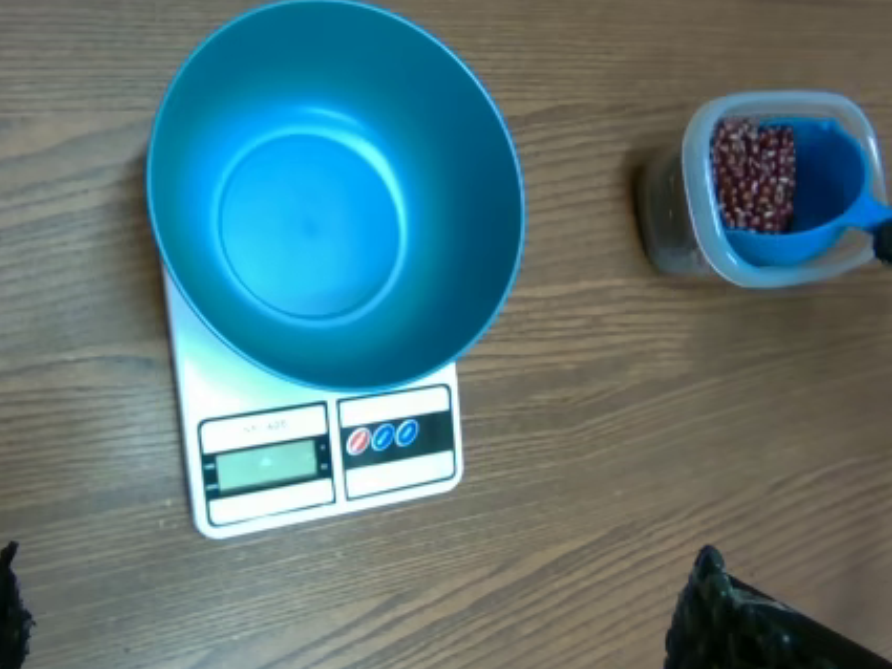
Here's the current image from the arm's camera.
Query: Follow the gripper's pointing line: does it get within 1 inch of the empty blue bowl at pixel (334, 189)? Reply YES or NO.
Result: YES.
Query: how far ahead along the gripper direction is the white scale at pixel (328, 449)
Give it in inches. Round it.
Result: 9 inches in the pointing direction.
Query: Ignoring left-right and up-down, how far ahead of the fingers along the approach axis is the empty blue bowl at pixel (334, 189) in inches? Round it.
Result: Roughly 11 inches ahead of the tips.
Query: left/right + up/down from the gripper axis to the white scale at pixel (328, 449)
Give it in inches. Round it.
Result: You'd move 1 inch to the left and 5 inches down.
